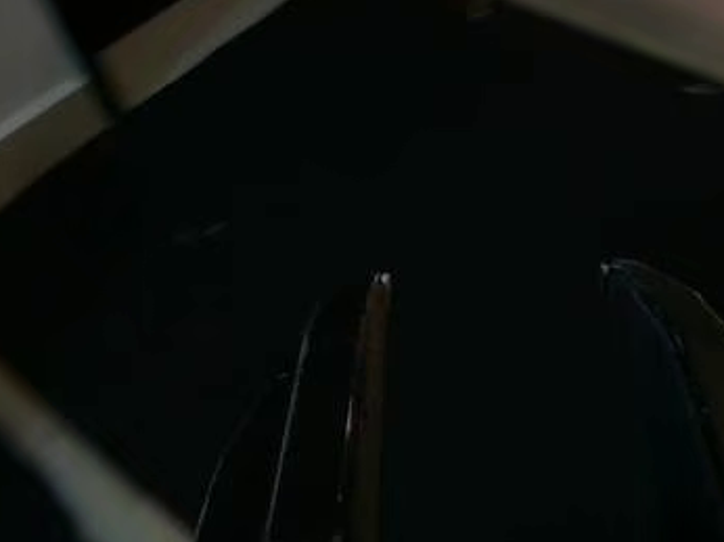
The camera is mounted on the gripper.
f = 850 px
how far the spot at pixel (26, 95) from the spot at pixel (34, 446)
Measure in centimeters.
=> approximately 45.4 centimeters
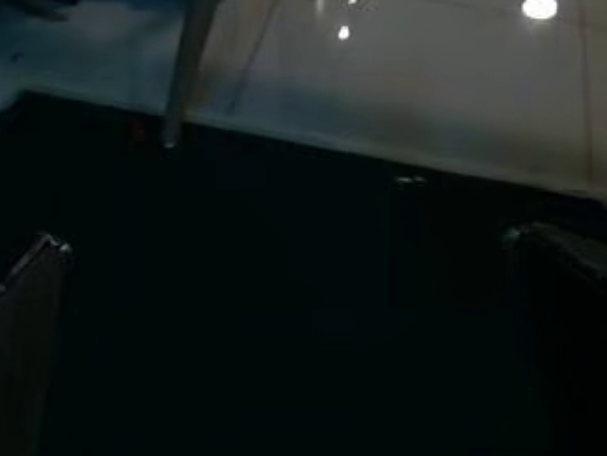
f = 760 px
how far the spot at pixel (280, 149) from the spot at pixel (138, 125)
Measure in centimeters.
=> approximately 22.2 centimeters
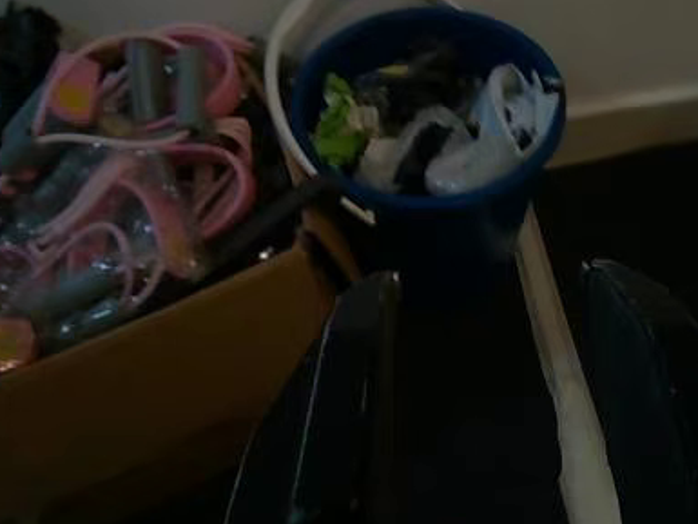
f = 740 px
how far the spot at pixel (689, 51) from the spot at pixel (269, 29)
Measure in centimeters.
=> approximately 55.8 centimeters
